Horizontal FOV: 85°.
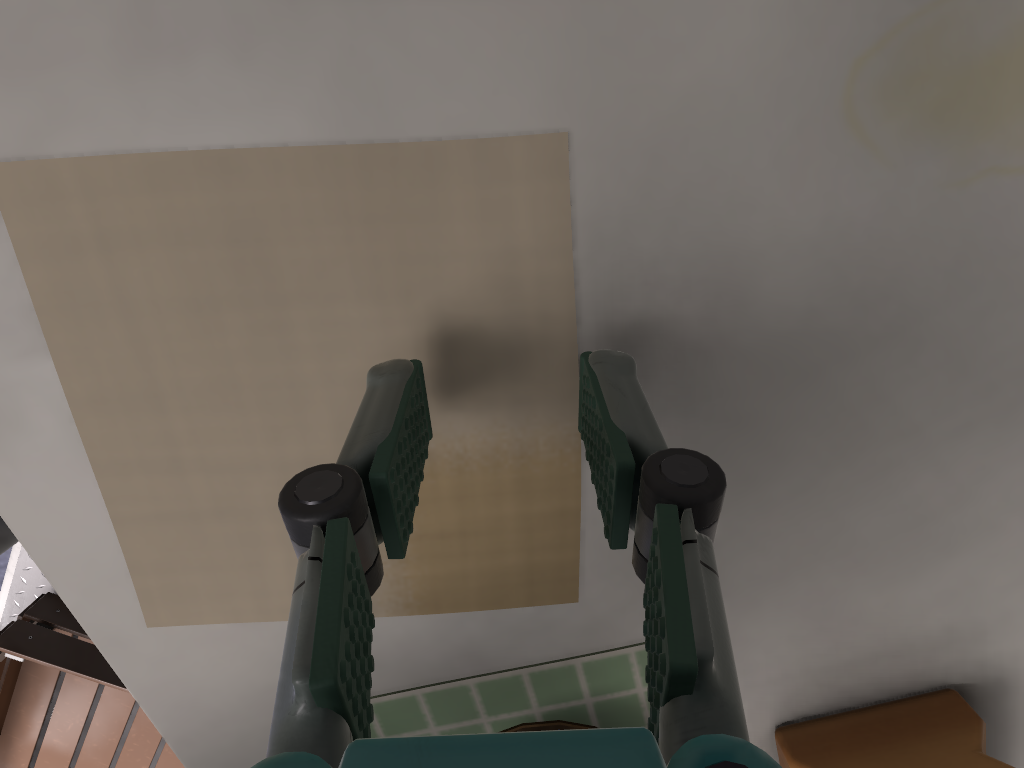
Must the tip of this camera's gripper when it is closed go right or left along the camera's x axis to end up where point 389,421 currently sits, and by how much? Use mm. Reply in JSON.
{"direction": "left", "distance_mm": 24}

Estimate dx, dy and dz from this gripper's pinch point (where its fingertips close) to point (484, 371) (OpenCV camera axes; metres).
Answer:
(-0.006, -0.014, 0.028)

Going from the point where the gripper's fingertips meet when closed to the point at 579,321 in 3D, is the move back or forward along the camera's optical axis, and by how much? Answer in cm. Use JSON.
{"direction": "forward", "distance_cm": 2.5}

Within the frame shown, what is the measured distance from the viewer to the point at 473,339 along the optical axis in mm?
161

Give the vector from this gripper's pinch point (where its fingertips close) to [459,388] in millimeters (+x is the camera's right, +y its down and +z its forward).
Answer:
(-14, -9, 30)

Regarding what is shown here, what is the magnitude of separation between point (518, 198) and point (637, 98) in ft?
0.127

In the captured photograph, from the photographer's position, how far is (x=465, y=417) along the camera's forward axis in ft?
0.555

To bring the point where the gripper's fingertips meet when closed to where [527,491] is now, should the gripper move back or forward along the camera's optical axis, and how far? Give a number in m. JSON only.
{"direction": "forward", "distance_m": 0.042}

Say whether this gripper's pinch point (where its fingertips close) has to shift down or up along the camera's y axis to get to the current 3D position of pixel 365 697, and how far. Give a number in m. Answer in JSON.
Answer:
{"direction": "down", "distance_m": 0.038}

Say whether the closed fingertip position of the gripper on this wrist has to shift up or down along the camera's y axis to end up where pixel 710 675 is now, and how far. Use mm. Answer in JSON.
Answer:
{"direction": "down", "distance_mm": 28}

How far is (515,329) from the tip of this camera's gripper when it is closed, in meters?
0.036

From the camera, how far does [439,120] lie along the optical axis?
142mm

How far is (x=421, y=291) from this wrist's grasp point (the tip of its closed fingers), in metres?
0.047

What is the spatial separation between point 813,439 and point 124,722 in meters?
1.368

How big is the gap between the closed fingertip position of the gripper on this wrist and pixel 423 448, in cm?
2.2

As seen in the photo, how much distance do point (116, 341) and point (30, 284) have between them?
2.5cm

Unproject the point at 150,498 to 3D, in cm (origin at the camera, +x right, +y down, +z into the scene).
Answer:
(-11.4, 3.6, 17.6)

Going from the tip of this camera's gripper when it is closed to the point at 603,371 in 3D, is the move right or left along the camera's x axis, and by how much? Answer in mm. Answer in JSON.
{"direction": "right", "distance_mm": 23}

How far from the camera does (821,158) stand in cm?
14.8

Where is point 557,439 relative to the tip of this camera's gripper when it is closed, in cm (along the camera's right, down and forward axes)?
(1.6, 0.7, 3.6)
